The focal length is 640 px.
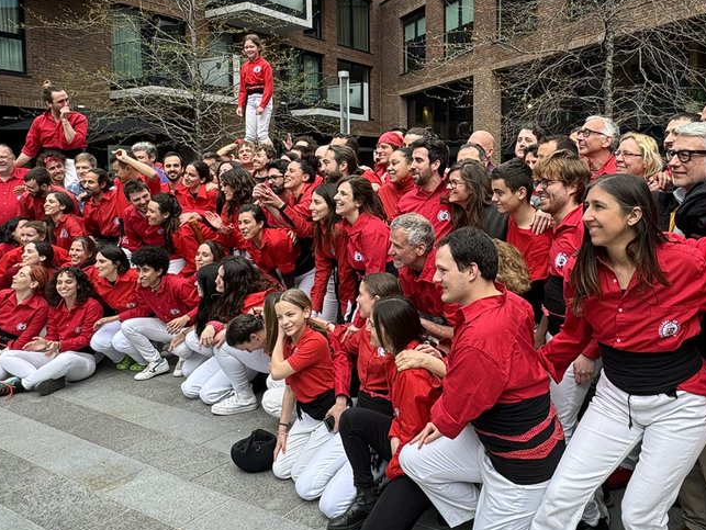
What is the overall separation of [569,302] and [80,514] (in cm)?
302

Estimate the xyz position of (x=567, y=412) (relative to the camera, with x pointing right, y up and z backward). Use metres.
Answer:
(1.25, -0.85, -3.71)

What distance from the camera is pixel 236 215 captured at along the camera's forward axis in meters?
6.75

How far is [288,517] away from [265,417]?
163 cm

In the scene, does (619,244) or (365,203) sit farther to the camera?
(365,203)

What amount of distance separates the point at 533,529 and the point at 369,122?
27443mm

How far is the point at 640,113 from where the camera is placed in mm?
10701

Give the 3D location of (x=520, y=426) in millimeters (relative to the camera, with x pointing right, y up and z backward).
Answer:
(771, -725, -2920)

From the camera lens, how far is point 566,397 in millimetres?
3685

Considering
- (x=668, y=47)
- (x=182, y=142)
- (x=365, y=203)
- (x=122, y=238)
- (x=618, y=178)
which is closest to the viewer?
(x=618, y=178)

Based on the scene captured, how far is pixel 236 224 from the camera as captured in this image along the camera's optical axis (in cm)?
669

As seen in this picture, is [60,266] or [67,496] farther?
[60,266]

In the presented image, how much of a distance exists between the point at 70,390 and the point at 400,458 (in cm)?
409

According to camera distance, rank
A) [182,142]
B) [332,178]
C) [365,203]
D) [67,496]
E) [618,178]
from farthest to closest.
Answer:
1. [182,142]
2. [332,178]
3. [365,203]
4. [67,496]
5. [618,178]

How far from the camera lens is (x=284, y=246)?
647cm

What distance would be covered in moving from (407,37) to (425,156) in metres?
24.4

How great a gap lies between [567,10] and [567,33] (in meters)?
0.50

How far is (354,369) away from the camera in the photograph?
4669mm

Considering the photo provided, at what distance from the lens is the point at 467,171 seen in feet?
15.6

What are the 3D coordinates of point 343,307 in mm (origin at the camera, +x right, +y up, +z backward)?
(-68, -380, -6052)

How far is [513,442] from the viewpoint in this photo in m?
2.94

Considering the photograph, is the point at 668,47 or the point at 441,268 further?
the point at 668,47

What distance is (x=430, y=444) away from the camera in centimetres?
324
